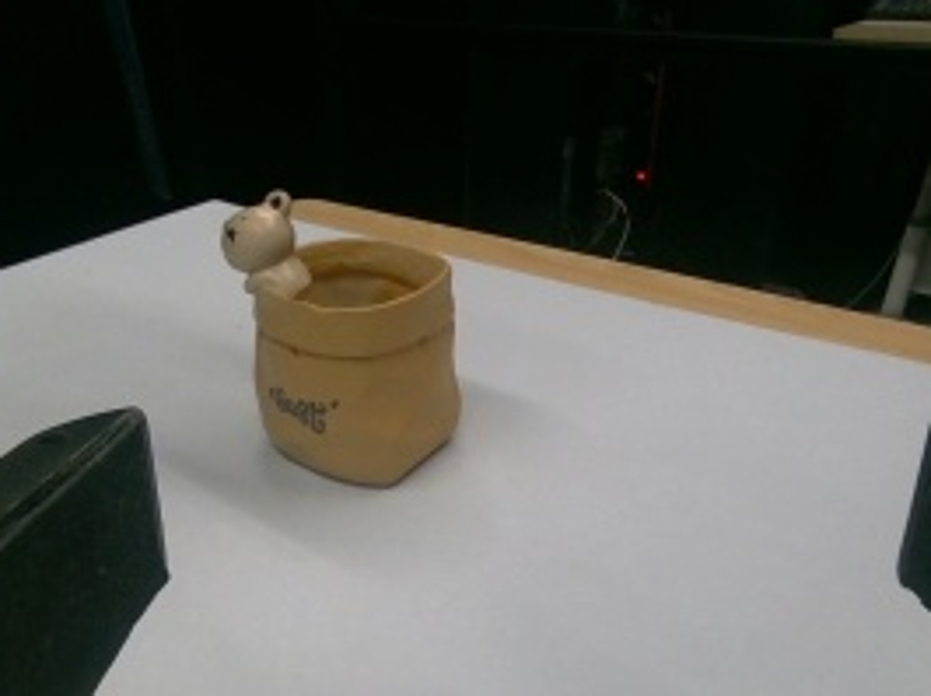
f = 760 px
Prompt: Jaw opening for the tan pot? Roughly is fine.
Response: 75 millimeters

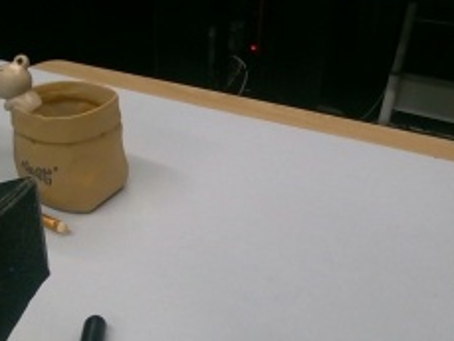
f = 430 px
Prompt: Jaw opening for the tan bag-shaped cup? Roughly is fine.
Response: 77 millimeters

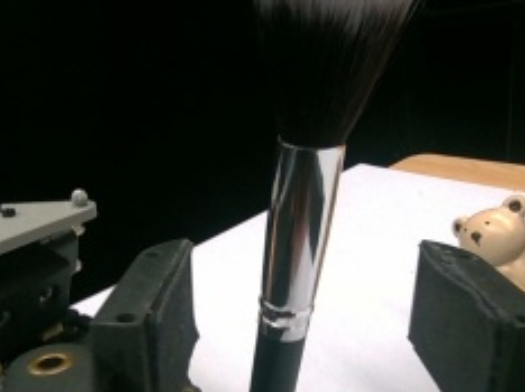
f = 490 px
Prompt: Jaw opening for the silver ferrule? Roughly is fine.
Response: 12 millimeters

